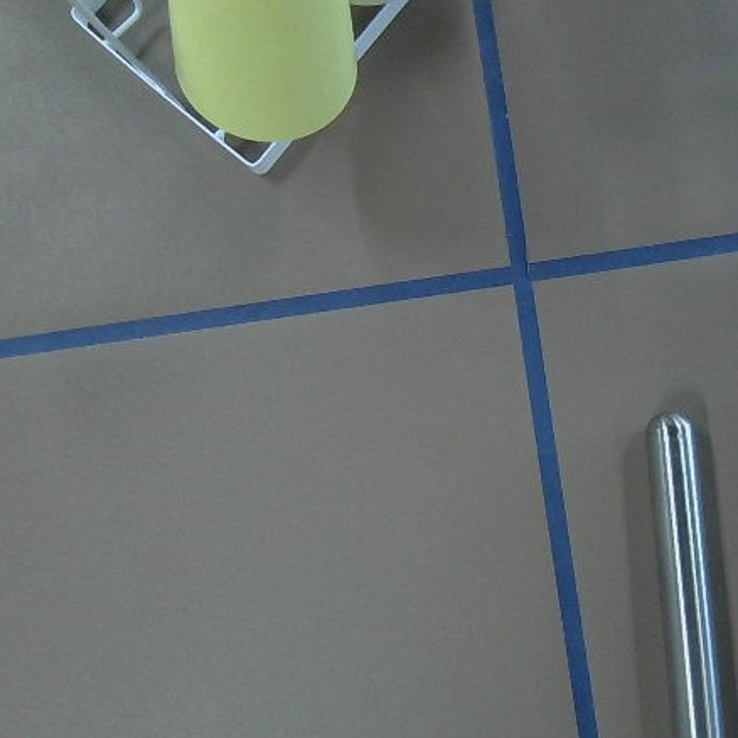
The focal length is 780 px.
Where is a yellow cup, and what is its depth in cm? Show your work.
Position in the image: (263, 54)
Edge pixels: (176, 64), (354, 64)
Span in the image = 354 - 176 = 178 px
Physical span: about 6.9 cm
Depth = focal length * physical span / span in the image = 780 * 6.9 / 178 = 30.2 cm
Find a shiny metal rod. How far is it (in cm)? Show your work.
Position in the image: (671, 435)
Edge pixels: (663, 598), (710, 593)
Span in the image = sqrt((710 - 663)^2 + (598 - 593)^2) = 47 px
Physical span: about 2.3 cm
Depth = focal length * physical span / span in the image = 780 * 2.3 / 47 = 38.2 cm
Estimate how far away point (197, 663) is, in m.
0.40
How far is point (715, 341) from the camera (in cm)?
40.3
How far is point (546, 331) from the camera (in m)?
0.41
